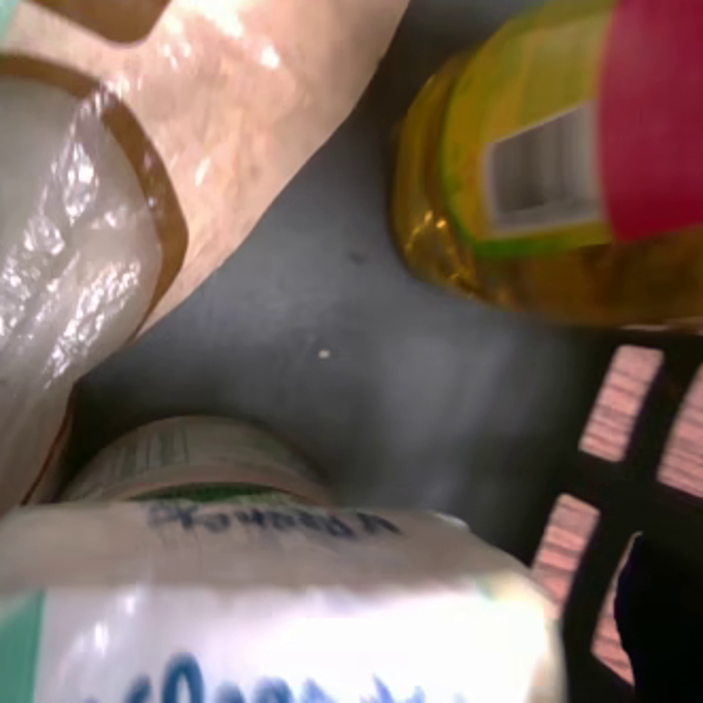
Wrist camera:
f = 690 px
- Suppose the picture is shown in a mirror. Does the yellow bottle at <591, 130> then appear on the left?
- Yes
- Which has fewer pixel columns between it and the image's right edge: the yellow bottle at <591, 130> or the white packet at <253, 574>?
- The yellow bottle
